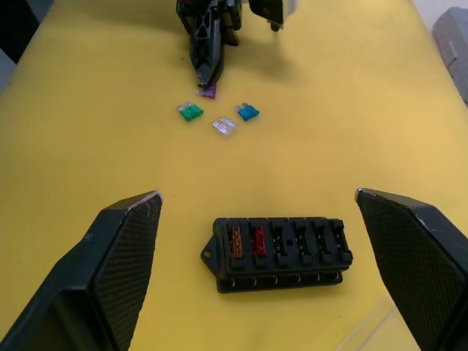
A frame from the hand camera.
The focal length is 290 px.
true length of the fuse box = 0.100 metres
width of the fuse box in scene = 0.046 metres
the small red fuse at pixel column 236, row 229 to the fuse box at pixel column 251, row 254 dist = 0.017 metres
